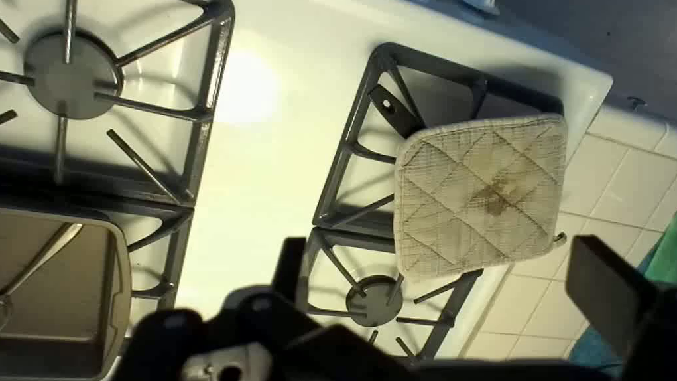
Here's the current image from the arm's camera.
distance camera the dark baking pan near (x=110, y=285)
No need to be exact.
~56 centimeters.
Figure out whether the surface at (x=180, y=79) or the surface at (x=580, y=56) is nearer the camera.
The surface at (x=180, y=79).
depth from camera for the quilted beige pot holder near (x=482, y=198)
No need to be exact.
~53 centimeters.
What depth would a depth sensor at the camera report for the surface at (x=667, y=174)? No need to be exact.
~68 centimeters.
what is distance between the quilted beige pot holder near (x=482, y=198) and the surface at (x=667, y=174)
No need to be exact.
~34 centimeters.
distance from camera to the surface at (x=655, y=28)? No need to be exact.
~160 centimeters.
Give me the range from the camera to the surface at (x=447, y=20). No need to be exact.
~51 centimeters.
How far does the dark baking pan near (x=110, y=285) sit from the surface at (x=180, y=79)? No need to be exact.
~25 centimeters.
